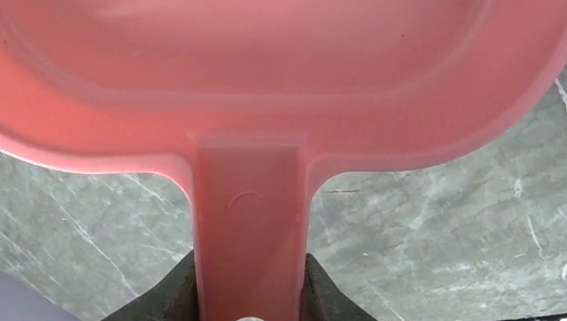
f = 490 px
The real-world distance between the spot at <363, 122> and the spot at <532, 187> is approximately 12.3 centimetres.
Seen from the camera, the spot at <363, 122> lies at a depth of 11.5 centimetres.
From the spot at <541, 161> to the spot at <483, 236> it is 5.4 centimetres.
